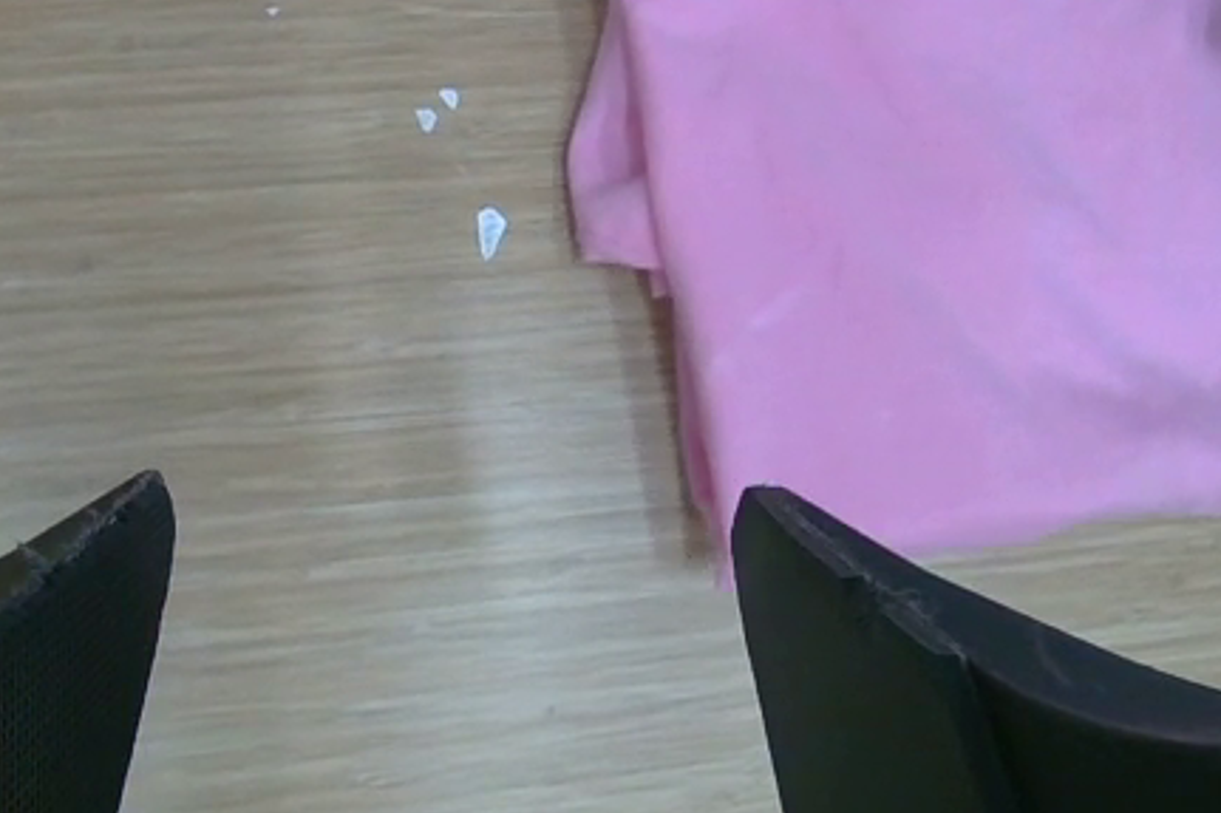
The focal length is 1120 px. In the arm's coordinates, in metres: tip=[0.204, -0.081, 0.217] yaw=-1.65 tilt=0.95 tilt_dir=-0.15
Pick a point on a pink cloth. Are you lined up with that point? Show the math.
Pink cloth: at (973, 194)
Going straight down, the gripper lands at: (400, 475)
Gap right in the image ≈ 0.178 m
Gap up in the image ≈ 0.087 m
Image right, in the arm's axes = (cos(yaw), sin(yaw)) = (cos(-1.65), sin(-1.65)) = (-0.079, -0.997)
Image up, in the arm's axes = (-sin(yaw), cos(yaw)) = (0.997, -0.079)
Move = gap right × image right + gap up × image up = 0.178 × (-0.079, -0.997) + 0.087 × (0.997, -0.079) = (0.073, -0.184) m
Goal = tip + move = (0.204, -0.081) + (0.073, -0.184) = (0.277, -0.265) m
Length of the move = √(0.073² + (-0.184)²) = 0.198 m
Lined up (within 0.02 m)? 0.198 ≥ 0.02, so no
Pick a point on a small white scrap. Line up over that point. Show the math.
Small white scrap: at (494, 225)
Going straight down, the gripper lands at: (400, 475)
Gap right in the image ≈ 0.030 m
Gap up in the image ≈ 0.080 m
Image right, in the arm's axes = (cos(yaw), sin(yaw)) = (cos(-1.65), sin(-1.65)) = (-0.079, -0.997)
Image up, in the arm's axes = (-sin(yaw), cos(yaw)) = (0.997, -0.079)
Move = gap right × image right + gap up × image up = 0.030 × (-0.079, -0.997) + 0.080 × (0.997, -0.079) = (0.077, -0.036) m
Goal = tip + move = (0.204, -0.081) + (0.077, -0.036) = (0.281, -0.117) m
Length of the move = √(0.077² + (-0.036)²) = 0.085 m
Already lined up (within 0.02 m)? 0.085 ≥ 0.02, so no
